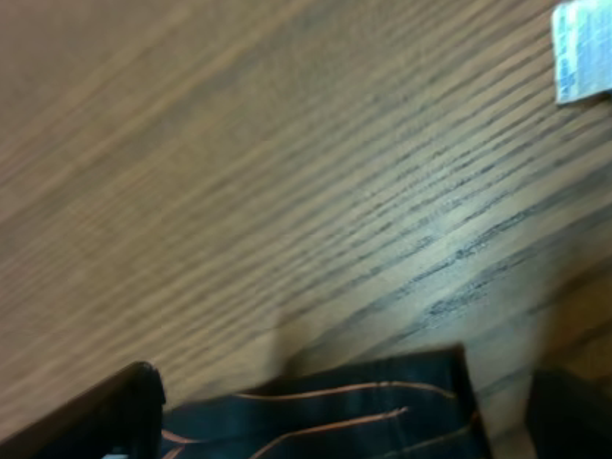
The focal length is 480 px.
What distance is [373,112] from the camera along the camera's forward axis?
0.133 m

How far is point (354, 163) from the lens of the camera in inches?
5.27

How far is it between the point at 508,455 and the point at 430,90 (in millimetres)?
95

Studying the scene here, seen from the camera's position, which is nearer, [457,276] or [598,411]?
[598,411]

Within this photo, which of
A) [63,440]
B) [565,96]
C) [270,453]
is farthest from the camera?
[270,453]

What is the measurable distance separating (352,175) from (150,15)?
0.321ft

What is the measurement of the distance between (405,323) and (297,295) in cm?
3.2

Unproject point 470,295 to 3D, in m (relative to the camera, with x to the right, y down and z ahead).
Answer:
(0.042, 0.017, 0.118)

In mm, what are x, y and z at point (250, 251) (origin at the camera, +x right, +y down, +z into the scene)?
(-16, 7, 146)

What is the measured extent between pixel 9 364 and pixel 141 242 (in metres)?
0.073

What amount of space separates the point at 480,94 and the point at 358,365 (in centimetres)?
7.9

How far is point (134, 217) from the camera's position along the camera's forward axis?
0.165 meters

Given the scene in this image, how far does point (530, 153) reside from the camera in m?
0.114

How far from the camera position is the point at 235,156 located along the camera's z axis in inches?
5.92

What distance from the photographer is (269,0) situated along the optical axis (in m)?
0.150

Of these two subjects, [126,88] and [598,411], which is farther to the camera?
[126,88]

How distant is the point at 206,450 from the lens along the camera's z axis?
146mm

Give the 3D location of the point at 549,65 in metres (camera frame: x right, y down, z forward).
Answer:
(0.062, -0.042, 0.114)

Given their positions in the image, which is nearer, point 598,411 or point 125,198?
point 598,411

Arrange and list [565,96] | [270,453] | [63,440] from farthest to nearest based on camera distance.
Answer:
[270,453]
[565,96]
[63,440]

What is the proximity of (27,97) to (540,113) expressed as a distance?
0.186m

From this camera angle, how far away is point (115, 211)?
0.169 m

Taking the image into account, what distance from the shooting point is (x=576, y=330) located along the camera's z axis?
107 millimetres
